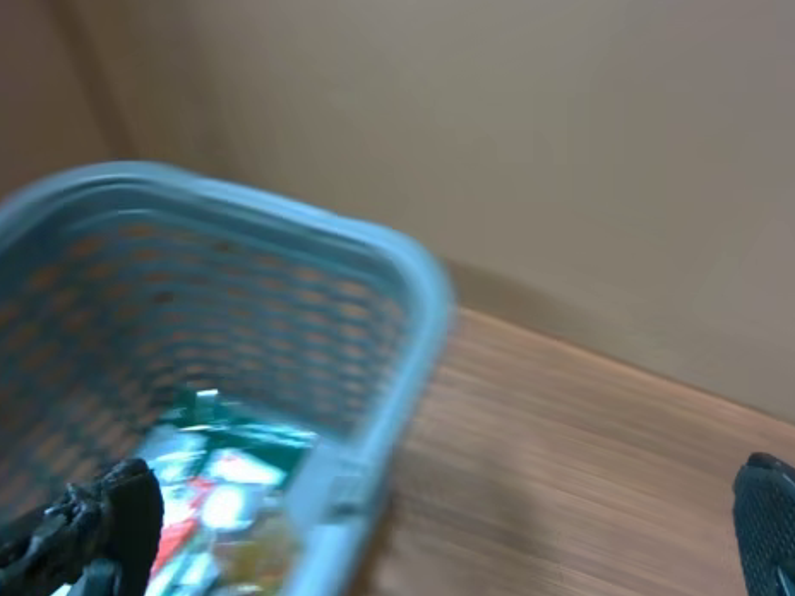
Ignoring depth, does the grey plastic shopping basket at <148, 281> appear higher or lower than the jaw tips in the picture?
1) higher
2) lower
1
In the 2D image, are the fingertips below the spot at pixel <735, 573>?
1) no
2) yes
1
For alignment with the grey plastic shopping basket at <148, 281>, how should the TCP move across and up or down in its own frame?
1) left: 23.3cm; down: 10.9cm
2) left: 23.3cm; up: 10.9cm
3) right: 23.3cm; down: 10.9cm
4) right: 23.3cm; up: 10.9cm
1
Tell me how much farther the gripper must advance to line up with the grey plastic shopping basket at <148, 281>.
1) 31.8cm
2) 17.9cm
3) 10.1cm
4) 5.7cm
1
